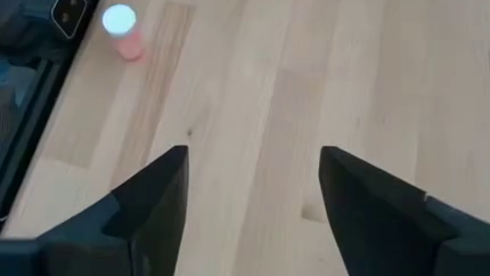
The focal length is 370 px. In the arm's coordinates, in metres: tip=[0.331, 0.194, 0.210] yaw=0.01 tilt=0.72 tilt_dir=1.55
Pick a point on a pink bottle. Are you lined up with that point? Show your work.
Pink bottle: pixel (121, 30)
Spot straight below the gripper: (225, 210)
Gap right in the picture ≈ -0.086 m
Gap up in the picture ≈ 0.133 m
Picture right, in the arm's axes = (cos(yaw), sin(yaw)) = (cos(0.01), sin(0.01)) = (1.000, 0.010)
Picture up, in the arm's axes = (-sin(yaw), cos(yaw)) = (-0.010, 1.000)
Move = gap right × picture right + gap up × picture up = -0.086 × (1.000, 0.010) + 0.133 × (-0.010, 1.000) = (-0.087, 0.132) m
Target = tip + move = (0.331, 0.194) + (-0.087, 0.132) = (0.244, 0.326) m
Length of the move = √((-0.087)² + 0.132²) = 0.158 m
Lined up (within 0.02 m)? 0.158 ≥ 0.02, so no
